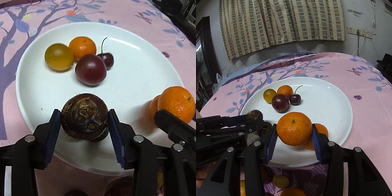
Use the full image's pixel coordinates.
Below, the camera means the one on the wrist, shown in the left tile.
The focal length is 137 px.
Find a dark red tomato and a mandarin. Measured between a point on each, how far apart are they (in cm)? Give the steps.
Dark red tomato: pixel (90, 69), depth ≈ 16.7 cm
Mandarin: pixel (177, 103), depth ≈ 10.1 cm
Offset across the image ≈ 8.3 cm
Depth offset = 16.7 - 10.1 = 6.6 cm
Distance = sqrt(offset across the image^2 + depth offset^2) = sqrt(8.3^2 + 6.6^2) = 10.6 cm
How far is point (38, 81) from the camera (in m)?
0.174
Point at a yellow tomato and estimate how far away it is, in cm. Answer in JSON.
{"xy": [59, 56], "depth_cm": 17.5}
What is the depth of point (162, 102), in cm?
11.6
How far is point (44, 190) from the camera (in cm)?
10.3
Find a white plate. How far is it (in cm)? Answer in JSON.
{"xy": [141, 71], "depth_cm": 23.0}
